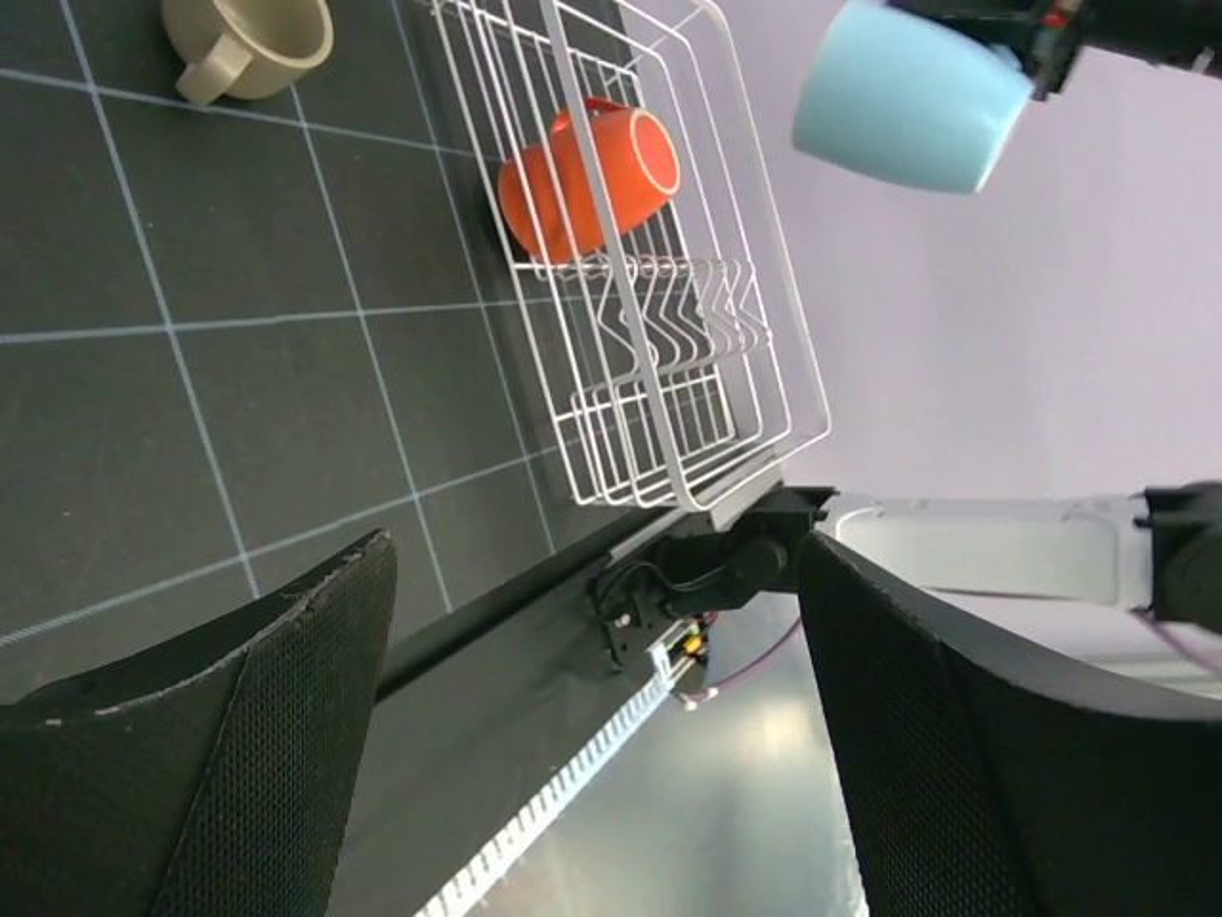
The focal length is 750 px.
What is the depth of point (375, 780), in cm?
37.3
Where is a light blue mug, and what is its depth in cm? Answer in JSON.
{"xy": [905, 104], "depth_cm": 37.8}
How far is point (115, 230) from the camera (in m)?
0.322
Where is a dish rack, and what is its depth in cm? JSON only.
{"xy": [680, 381], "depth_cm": 70.9}
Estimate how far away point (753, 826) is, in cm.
67.0
